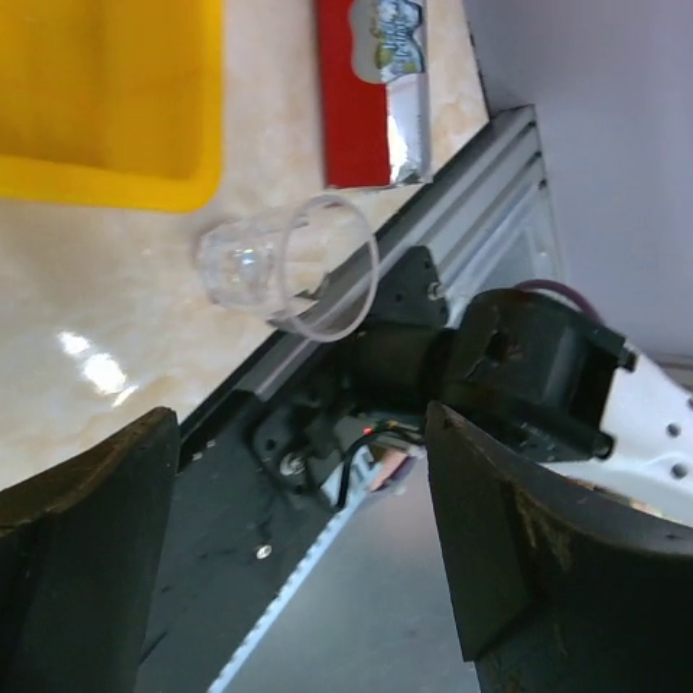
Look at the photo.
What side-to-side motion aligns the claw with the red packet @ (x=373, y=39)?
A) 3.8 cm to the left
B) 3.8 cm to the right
B)
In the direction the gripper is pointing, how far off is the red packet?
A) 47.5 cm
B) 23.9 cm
B)
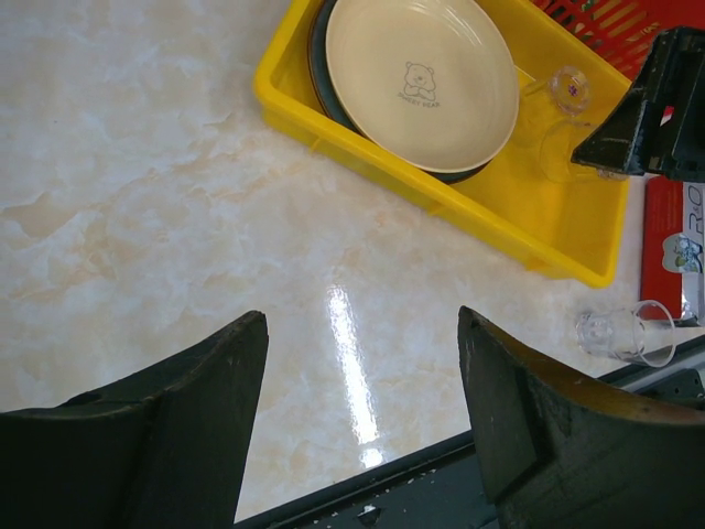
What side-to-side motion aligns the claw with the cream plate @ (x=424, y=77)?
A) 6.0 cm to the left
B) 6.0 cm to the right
B)
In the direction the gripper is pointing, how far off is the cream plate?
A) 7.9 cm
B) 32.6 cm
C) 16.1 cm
B)
